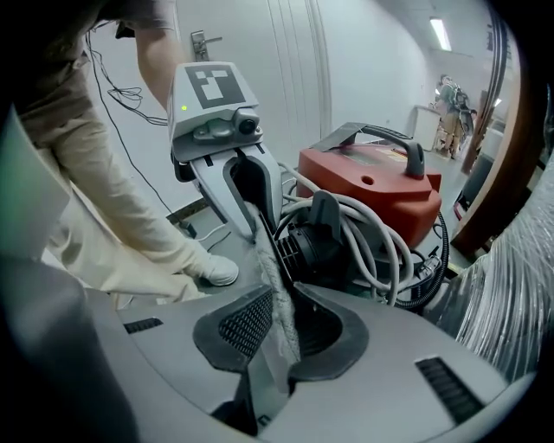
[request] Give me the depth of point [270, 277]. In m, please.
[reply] 0.108 m.
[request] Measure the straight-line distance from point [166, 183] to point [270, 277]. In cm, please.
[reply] 100.2 cm.
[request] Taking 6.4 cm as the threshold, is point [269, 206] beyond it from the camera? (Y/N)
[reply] Y.
